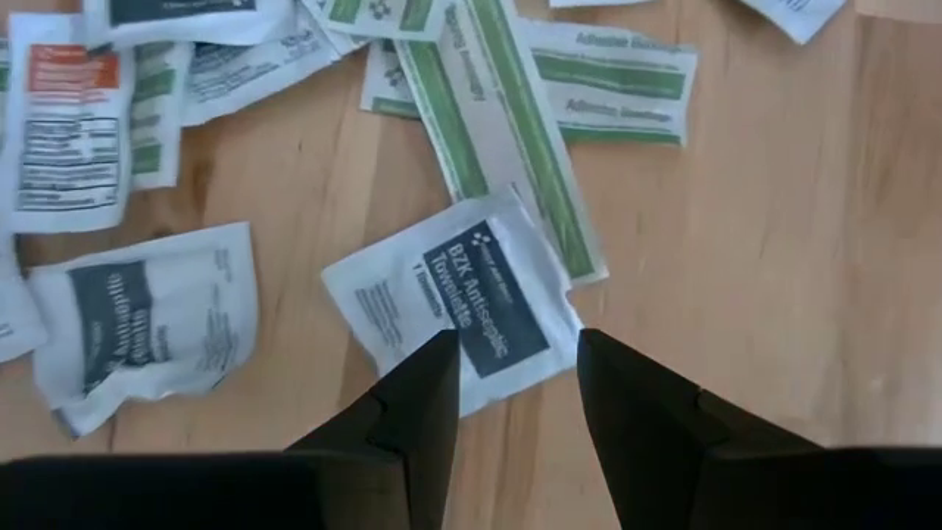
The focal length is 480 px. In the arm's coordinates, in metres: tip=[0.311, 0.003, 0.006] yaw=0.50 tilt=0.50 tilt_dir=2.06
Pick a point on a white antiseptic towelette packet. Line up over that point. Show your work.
White antiseptic towelette packet: at (455, 299)
Where the gripper would land: (517, 343)
Error right in the image ≈ -0.017 m
Error up in the image ≈ 0.011 m
Image right, in the arm's axes = (cos(yaw), sin(yaw)) = (cos(0.50), sin(0.50)) = (0.878, 0.479)
Image up, in the arm's axes = (-sin(yaw), cos(yaw)) = (-0.479, 0.878)
Move = error right * image right + error up * image up = -0.017 * (0.878, 0.479) + 0.011 * (-0.479, 0.878) = (-0.020, 0.002) m
Goal = tip + move = (0.311, 0.003) + (-0.020, 0.002) = (0.291, 0.005) m
Distance to move = sqrt((-0.020)^2 + 0.002^2) = 0.02010 m
Lined up to begin with (within 0.02 m)? 0.02010 >= 0.02, so no
